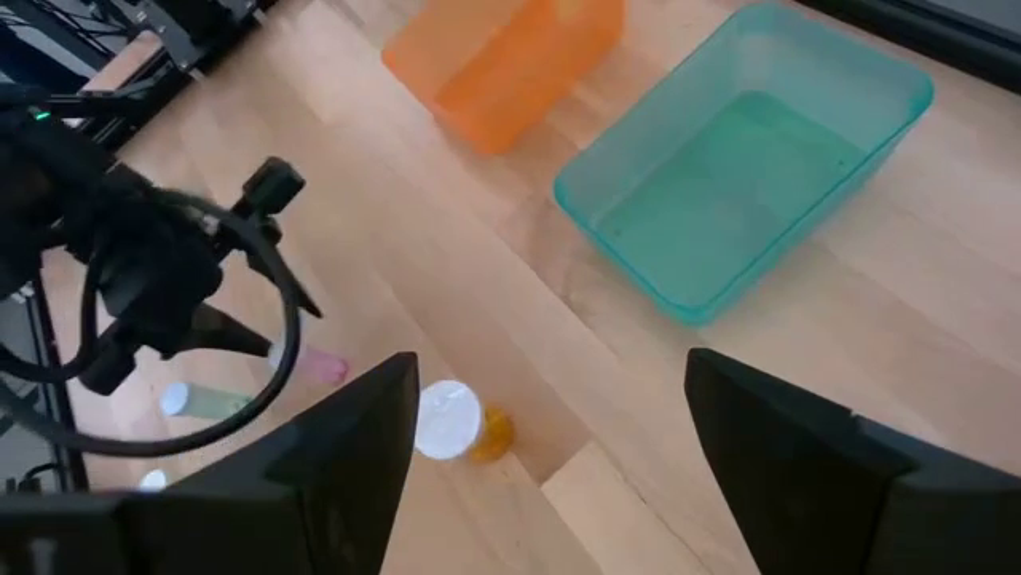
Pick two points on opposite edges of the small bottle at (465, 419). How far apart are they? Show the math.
Physical size ≈ 3.8 cm
Endpoints: (463, 456), (468, 388)
Size in pixels = √((468 − 463)² + (456 − 388)²) = 68 px
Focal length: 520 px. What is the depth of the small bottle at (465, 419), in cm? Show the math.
Distance = focal length × physical size / size in pixels = 520 × 3.8 / 68 = 29.1 cm
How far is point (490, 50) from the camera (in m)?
0.496
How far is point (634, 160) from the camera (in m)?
0.367
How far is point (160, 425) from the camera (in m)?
0.467
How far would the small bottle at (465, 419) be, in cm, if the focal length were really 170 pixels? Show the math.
Distance = focal length × physical size / size in pixels = 170 × 3.8 / 68 = 9.5 cm
